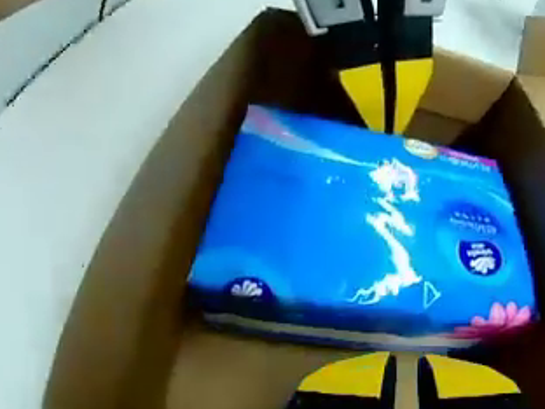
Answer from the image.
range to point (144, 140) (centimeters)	24.1
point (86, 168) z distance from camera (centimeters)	22.1
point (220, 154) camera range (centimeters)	16.3
